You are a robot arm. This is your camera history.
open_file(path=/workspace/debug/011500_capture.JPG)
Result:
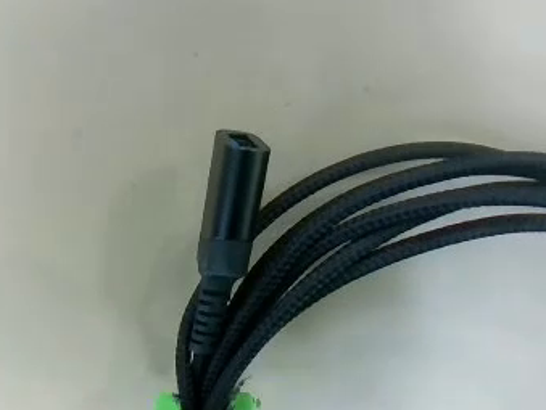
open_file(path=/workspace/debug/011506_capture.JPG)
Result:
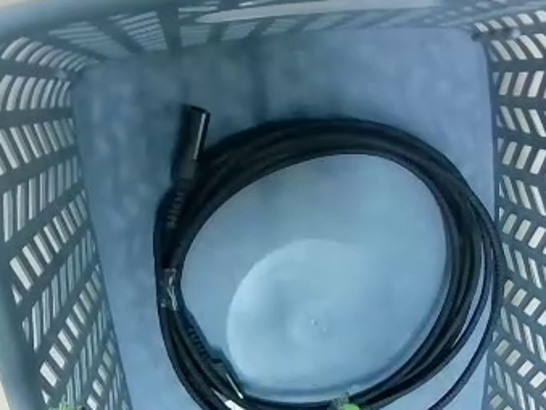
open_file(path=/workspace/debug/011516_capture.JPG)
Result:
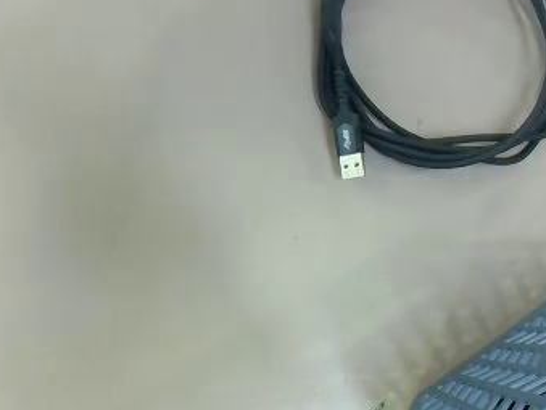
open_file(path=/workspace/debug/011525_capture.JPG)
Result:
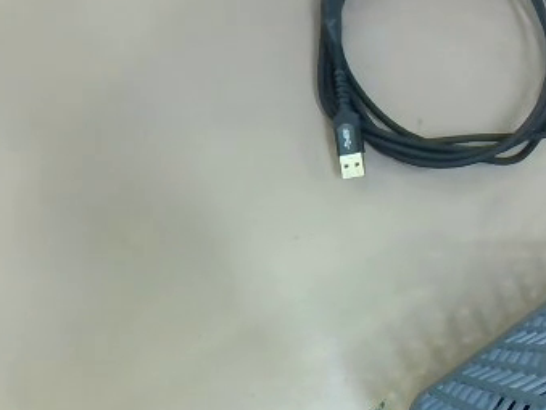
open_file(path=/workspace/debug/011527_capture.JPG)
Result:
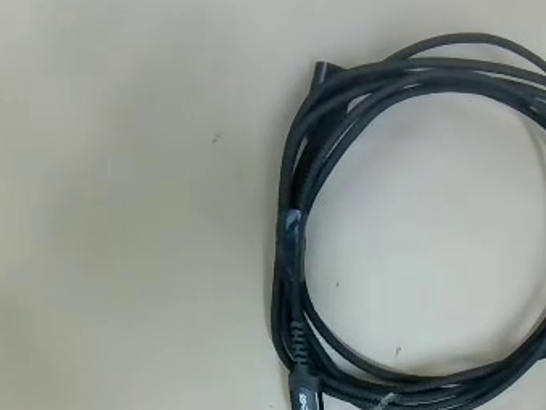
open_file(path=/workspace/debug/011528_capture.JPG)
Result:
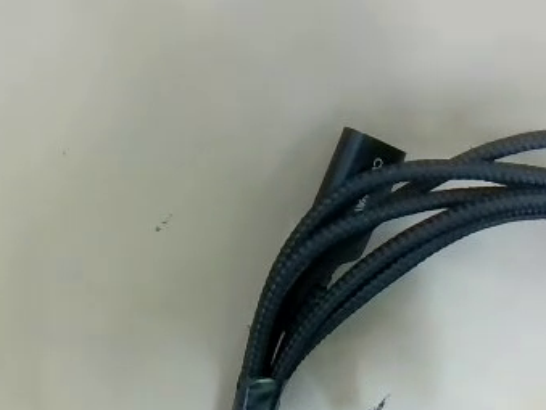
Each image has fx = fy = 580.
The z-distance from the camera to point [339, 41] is 14.7 cm.
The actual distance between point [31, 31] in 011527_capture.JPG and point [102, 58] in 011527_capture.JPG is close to 3.6 cm.
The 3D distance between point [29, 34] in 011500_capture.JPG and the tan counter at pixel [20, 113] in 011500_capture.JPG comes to 2.3 cm.
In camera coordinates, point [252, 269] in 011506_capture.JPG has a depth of 28.1 cm.
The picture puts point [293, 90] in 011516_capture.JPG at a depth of 32.5 cm.
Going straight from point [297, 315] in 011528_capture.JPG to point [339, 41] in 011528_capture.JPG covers 7.1 cm.
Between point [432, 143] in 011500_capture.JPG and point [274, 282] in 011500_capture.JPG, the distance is 5.8 cm.
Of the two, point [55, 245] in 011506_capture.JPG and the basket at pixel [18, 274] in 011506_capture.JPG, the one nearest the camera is the basket at pixel [18, 274] in 011506_capture.JPG.
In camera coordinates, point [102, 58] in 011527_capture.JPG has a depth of 24.2 cm.
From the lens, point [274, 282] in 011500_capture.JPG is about 13.2 cm away.
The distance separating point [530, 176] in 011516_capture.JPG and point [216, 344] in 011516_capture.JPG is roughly 21.3 cm.
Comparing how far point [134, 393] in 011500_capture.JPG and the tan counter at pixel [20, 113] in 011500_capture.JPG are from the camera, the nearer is the tan counter at pixel [20, 113] in 011500_capture.JPG.
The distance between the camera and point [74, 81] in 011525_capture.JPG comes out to 31.2 cm.
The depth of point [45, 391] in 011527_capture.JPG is 24.5 cm.
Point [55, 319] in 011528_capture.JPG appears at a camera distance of 15.1 cm.
